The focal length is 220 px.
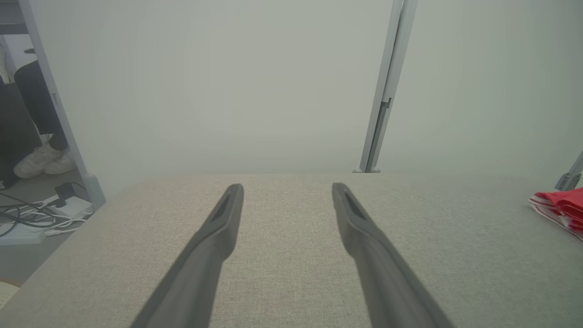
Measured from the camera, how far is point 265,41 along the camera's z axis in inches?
24.79

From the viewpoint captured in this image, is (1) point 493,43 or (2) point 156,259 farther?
(1) point 493,43

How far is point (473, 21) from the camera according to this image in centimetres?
65.0

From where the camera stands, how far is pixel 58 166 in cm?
127.1

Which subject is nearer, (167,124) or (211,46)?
(211,46)

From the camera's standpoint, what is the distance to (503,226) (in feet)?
1.190

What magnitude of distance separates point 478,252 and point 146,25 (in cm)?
86.9

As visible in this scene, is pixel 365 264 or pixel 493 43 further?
pixel 493 43

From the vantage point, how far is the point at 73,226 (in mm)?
875

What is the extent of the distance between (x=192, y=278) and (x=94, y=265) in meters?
0.326

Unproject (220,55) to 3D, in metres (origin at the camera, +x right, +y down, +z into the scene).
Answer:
(-0.202, -0.340, 0.632)

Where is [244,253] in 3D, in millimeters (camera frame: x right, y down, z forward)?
(-63, 107, 298)

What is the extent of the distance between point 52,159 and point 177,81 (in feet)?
4.194

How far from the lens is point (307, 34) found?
0.634 m

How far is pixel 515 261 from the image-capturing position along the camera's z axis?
0.298 meters

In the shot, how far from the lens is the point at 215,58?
63.4cm

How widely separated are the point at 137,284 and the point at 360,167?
77.3 cm

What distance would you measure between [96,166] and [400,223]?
93.2 cm

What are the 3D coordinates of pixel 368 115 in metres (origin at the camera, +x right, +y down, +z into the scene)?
(0.267, -0.200, 0.767)

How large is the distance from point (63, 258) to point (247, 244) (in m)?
0.257

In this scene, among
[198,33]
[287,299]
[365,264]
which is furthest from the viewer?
[198,33]

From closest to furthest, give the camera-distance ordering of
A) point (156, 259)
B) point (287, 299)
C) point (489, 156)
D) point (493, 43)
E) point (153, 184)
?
point (287, 299) → point (156, 259) → point (153, 184) → point (493, 43) → point (489, 156)

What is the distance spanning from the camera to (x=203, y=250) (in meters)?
0.070
